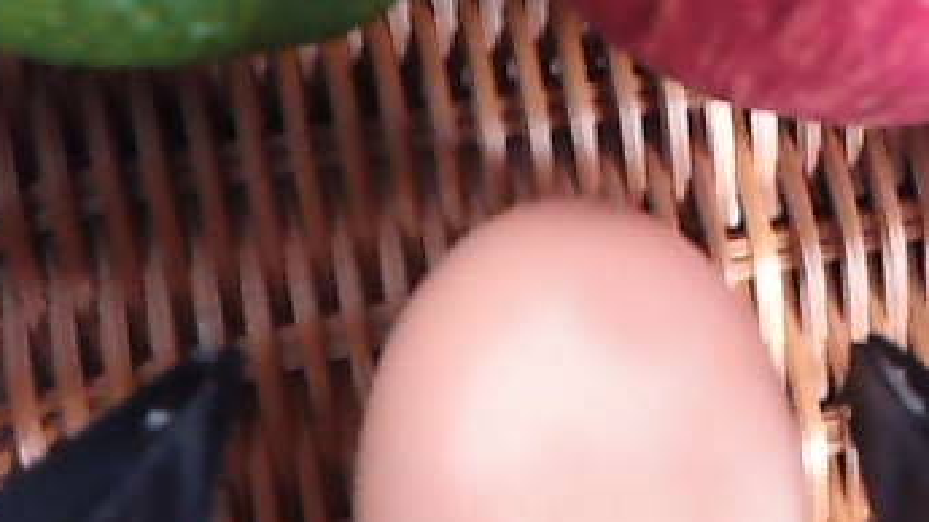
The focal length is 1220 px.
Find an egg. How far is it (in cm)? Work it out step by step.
Position in the image: (582, 496)
Opposite edges: (356, 466), (801, 466)
Size in pixels = 801 - 356 = 445 px
Real size ≈ 4.0 cm
Depth = focal length × real size / size in pixels = 1220 × 4.0 / 445 = 11.0 cm
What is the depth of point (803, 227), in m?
0.143
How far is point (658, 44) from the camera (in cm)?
9.9
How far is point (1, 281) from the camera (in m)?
0.134
